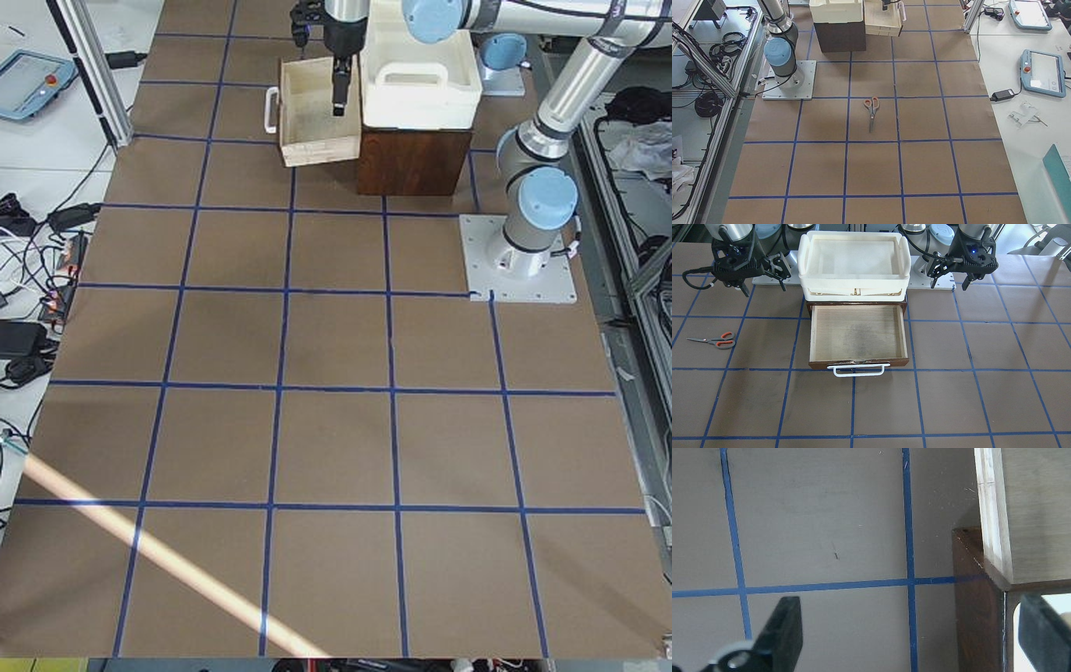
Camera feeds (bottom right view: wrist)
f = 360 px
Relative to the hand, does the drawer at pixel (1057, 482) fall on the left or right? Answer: Right.
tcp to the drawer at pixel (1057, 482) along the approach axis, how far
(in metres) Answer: 0.220 m.
